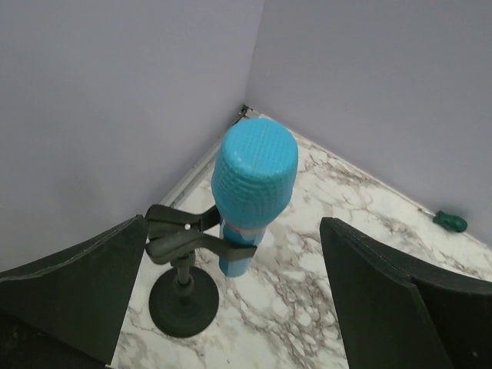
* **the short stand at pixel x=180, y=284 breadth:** 10.5 cm
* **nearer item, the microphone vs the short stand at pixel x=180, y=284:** the microphone
